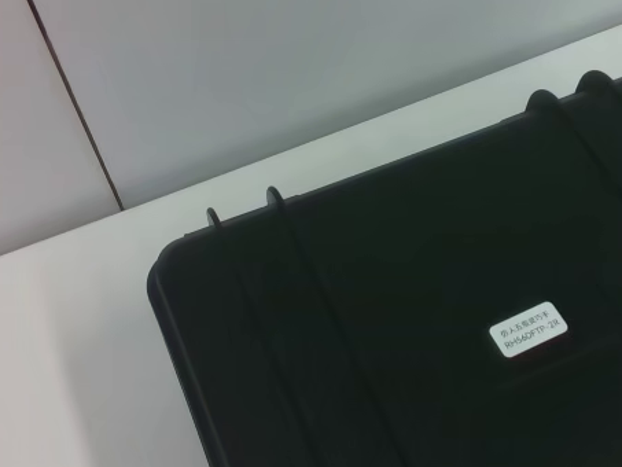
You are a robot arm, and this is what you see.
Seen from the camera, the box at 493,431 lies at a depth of 12 inches.
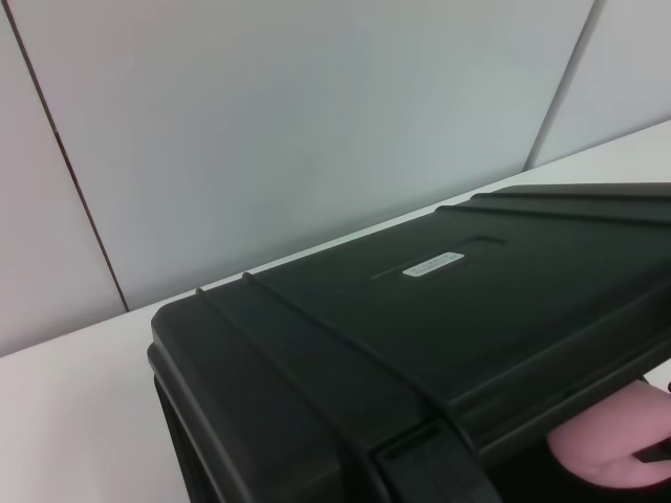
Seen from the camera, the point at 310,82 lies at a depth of 17 inches.
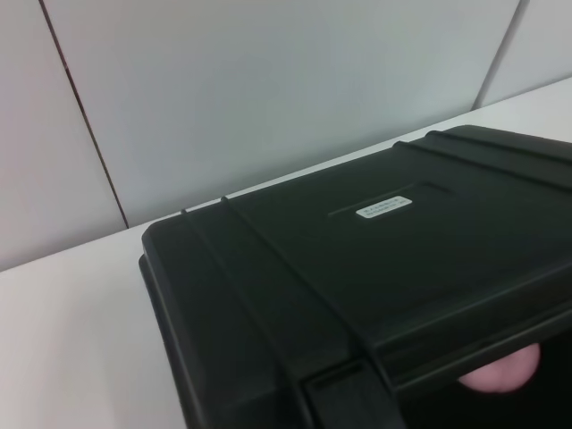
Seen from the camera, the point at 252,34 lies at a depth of 16 inches.
